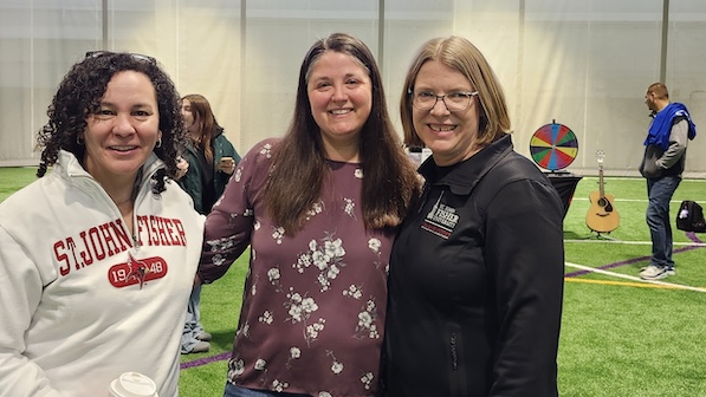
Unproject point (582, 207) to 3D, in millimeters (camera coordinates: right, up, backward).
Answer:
(3966, -150, -11253)

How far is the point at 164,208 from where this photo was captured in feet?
5.20

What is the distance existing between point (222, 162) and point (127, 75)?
2.86 meters

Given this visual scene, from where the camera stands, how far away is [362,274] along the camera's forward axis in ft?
5.25

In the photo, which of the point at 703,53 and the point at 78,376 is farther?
the point at 703,53

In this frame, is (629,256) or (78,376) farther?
(629,256)

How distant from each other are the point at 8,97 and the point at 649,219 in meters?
14.9

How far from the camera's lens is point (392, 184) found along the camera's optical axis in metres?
1.68

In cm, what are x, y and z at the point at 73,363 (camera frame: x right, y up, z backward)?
(-57, -34, -141)

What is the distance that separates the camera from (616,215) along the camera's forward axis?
8.67 metres

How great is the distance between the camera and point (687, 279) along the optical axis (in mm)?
6527

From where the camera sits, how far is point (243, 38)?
1612cm

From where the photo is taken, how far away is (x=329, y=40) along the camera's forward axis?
1688mm

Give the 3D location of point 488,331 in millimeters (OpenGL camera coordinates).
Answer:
(293, -284, -1423)

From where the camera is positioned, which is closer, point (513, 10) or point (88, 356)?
point (88, 356)

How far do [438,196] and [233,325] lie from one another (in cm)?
387

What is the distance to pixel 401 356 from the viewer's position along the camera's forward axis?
4.99 feet

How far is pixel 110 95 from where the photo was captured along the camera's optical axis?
1466 millimetres

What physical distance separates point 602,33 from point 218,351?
14.0m

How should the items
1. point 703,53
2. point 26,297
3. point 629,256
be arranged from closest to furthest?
1. point 26,297
2. point 629,256
3. point 703,53

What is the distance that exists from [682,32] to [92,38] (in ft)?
47.2

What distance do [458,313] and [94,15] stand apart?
16.9 metres

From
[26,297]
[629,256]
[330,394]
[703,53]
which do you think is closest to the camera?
[26,297]
